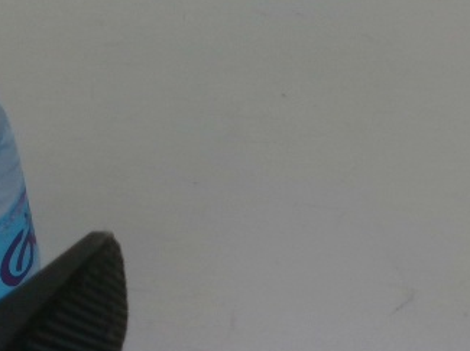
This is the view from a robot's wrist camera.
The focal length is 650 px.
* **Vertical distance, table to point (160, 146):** 0.0 in
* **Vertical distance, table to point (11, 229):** 2.1 in
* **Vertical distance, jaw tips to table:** 5.5 in
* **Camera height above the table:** 9.0 in
